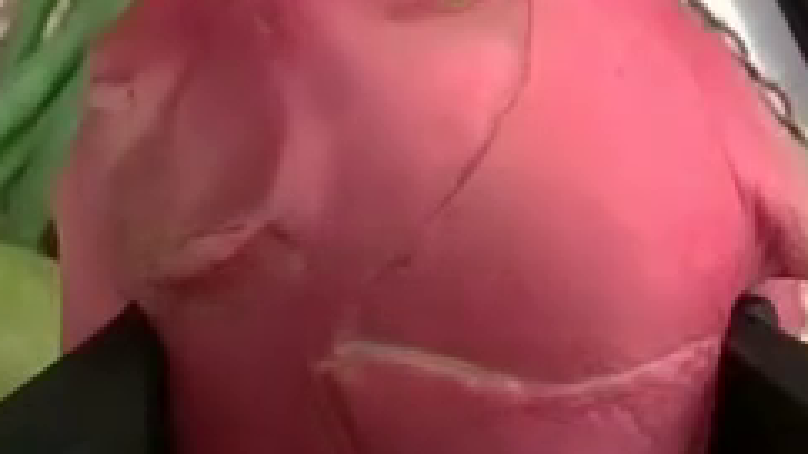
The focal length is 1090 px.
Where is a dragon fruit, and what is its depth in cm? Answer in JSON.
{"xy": [442, 185], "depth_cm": 8.1}
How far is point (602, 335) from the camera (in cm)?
8.0
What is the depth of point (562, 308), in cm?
8.0
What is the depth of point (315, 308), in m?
0.083
